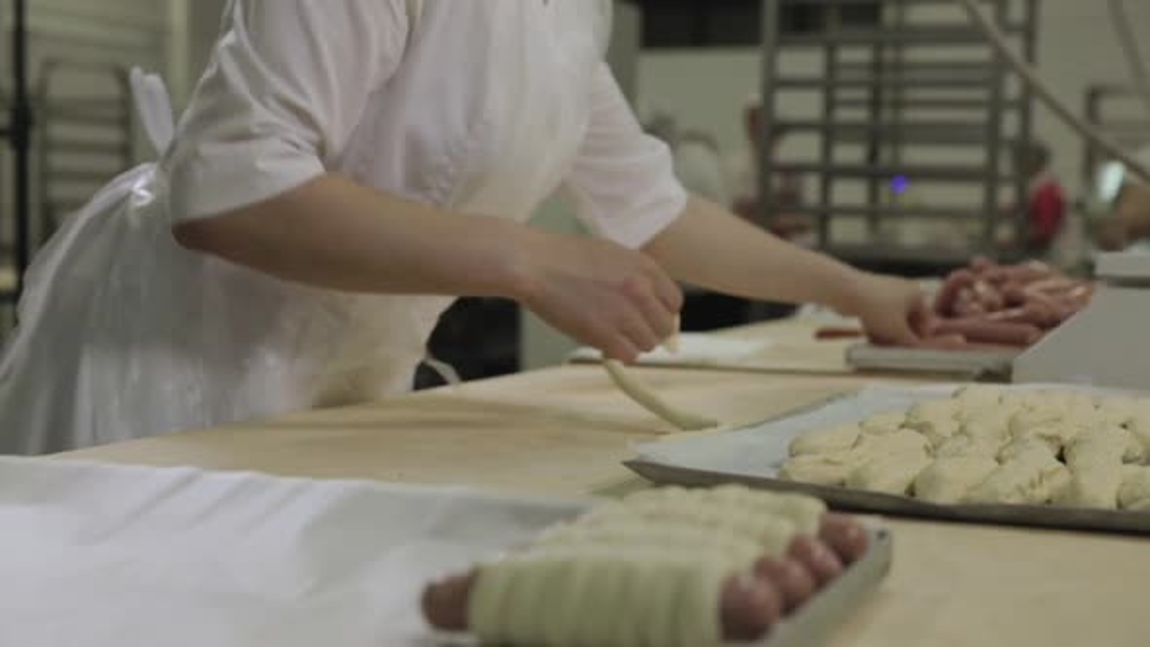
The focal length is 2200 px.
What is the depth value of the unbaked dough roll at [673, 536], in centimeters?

118.4 cm.

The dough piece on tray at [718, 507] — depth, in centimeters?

Roughly 122.3 cm.

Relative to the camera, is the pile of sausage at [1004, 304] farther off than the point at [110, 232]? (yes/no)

yes

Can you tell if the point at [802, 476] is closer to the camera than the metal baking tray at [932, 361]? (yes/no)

yes

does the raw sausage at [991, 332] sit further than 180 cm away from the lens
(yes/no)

yes

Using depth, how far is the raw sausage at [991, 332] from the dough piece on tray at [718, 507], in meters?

I'd say 1.074 m.

